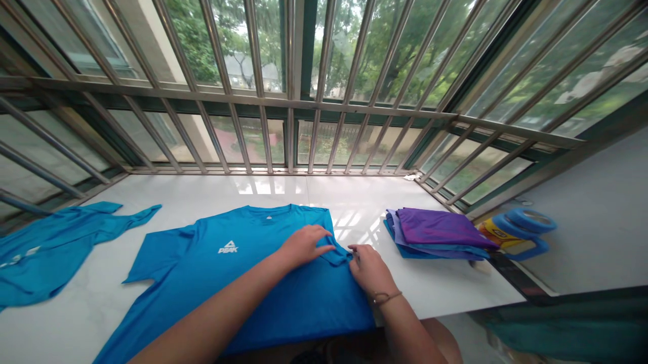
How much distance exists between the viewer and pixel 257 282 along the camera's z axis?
0.289 meters

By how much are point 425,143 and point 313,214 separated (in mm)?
782

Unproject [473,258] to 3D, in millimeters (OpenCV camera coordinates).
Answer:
(454, 318, 462)

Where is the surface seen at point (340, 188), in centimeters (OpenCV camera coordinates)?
(13.3, 9.5, 97.5)

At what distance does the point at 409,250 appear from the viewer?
1.575 feet

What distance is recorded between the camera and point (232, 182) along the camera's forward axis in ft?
2.511

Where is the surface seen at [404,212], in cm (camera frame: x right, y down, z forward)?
(28.3, 15.7, 52.2)

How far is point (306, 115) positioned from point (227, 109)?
1.014 feet

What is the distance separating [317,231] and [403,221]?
278 mm

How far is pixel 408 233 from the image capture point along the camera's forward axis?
1.497 feet

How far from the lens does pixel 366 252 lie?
1.360 feet

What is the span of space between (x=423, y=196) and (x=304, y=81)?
2.881ft

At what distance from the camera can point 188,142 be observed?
624 millimetres

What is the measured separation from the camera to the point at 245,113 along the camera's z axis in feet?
2.055

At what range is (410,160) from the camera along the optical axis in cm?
95.1

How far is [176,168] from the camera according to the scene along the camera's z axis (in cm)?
71.4
